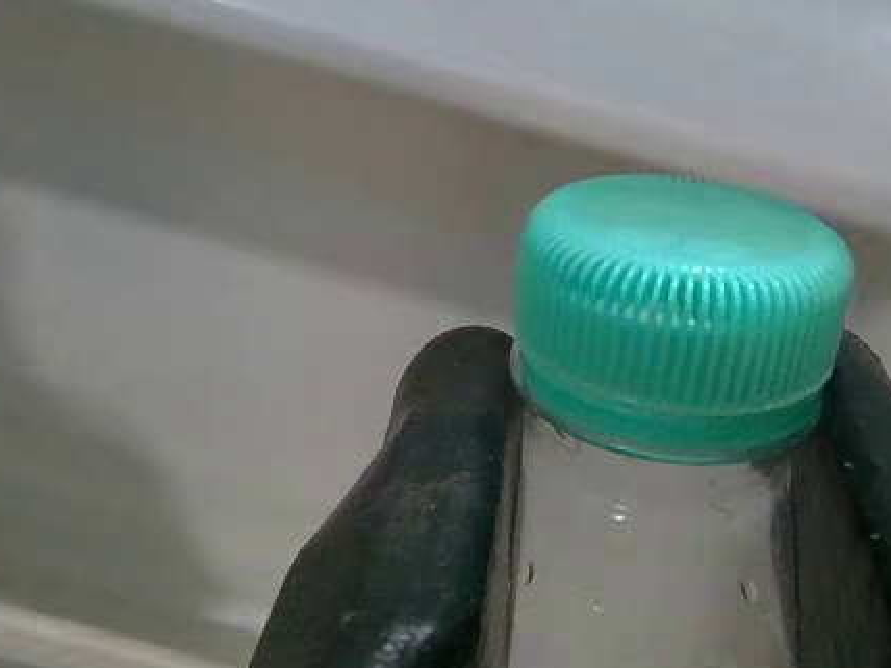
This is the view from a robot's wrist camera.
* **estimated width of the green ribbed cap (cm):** 3.0
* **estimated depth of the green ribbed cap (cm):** 6.7
